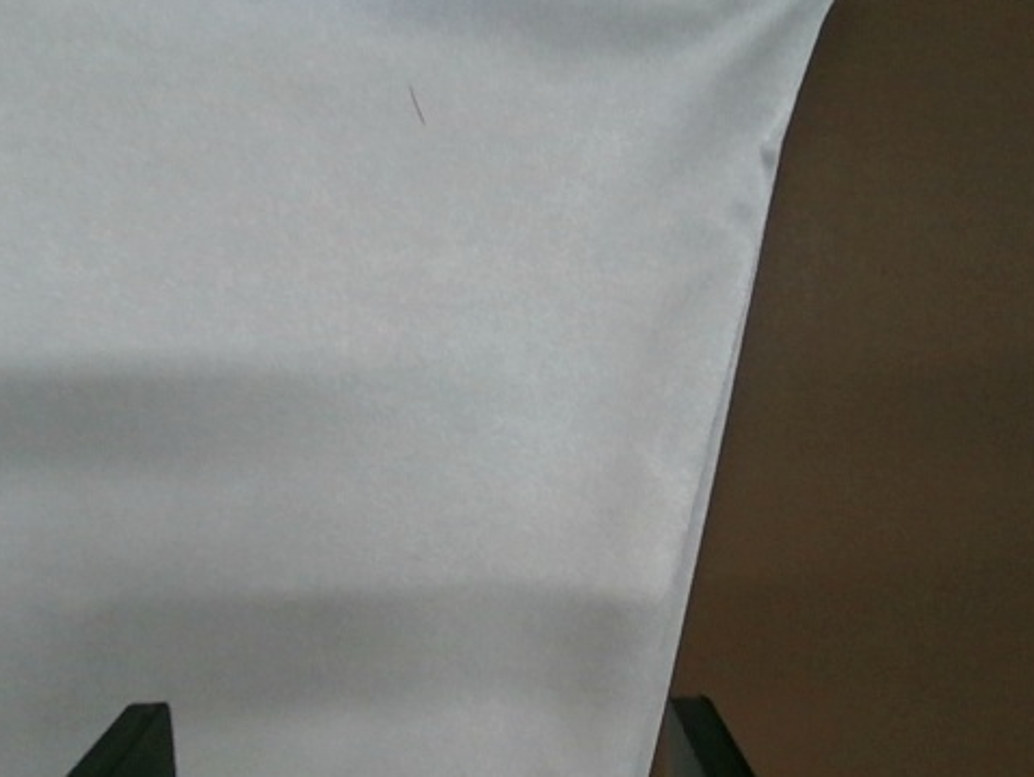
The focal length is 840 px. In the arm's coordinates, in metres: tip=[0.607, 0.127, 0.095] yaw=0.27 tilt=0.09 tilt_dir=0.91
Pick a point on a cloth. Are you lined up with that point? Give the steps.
Cloth: at (256, 379)
Going straight down, the gripper lands at: (419, 584)
Gap right in the picture ≈ -0.047 m
Gap up in the picture ≈ 0.063 m
Picture right, in the arm's axes = (cos(yaw), sin(yaw)) = (cos(0.27), sin(0.27)) = (0.964, 0.267)
Picture up, in the arm's axes = (-sin(yaw), cos(yaw)) = (-0.267, 0.964)
Move = gap right · picture right + gap up · picture up = -0.047 · (0.964, 0.267) + 0.063 · (-0.267, 0.964) = (-0.062, 0.048) m
Target = tip + move = (0.607, 0.127) + (-0.062, 0.048) = (0.545, 0.175) m
Length of the move = √((-0.062)² + 0.048²) = 0.078 m
Lined up (within 0.02 m)? 0.078 ≥ 0.02, so no
